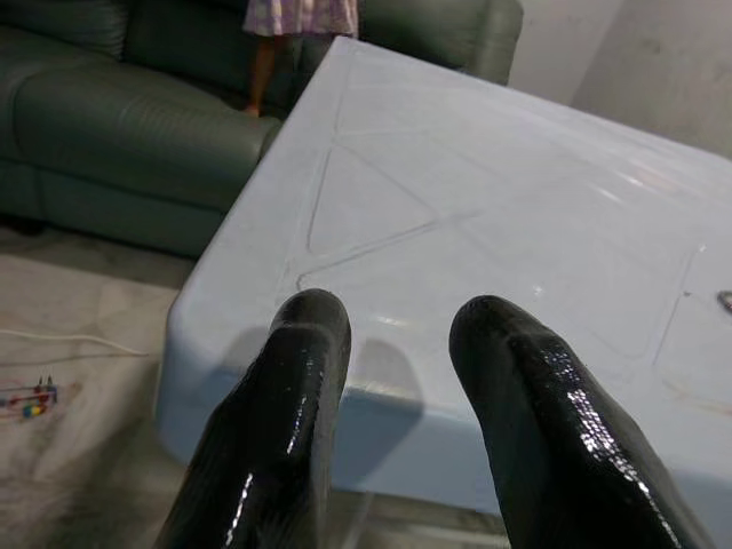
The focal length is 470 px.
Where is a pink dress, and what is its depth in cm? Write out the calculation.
Position in the image: (270, 17)
Opposite edges: (246, 18), (357, 18)
Span in the image = 357 − 246 = 111 px
True span ≈ 27.6 cm
Distance from the camera = focal length × true span ÷ span in the image = 470 × 27.6 ÷ 111 = 116.9 cm
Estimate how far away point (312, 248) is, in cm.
19.2
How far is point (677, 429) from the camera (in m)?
0.168
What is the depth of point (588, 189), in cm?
41.3
